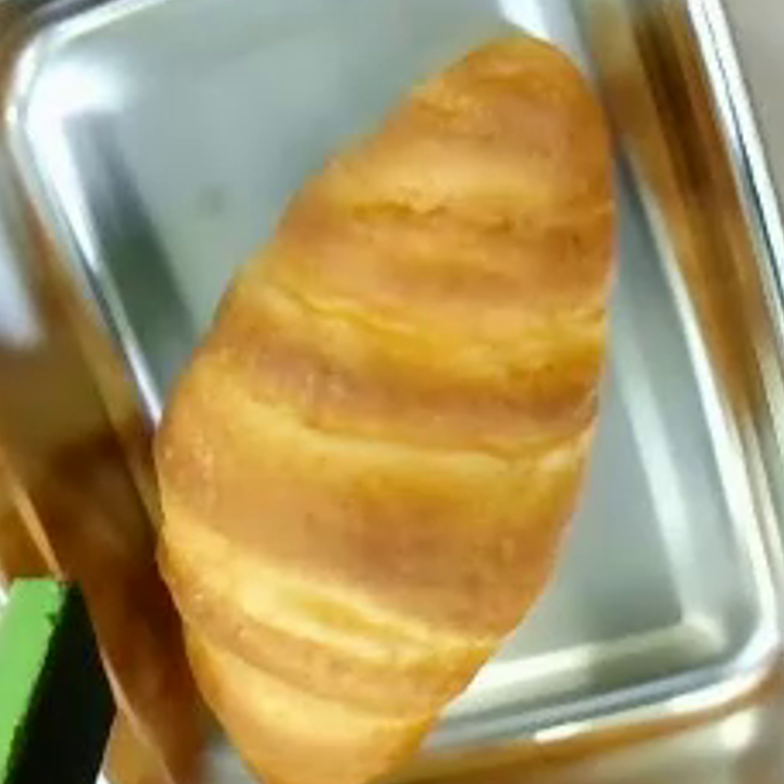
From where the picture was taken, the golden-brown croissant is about 6.9 inches away.
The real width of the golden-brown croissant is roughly 2.4 inches.
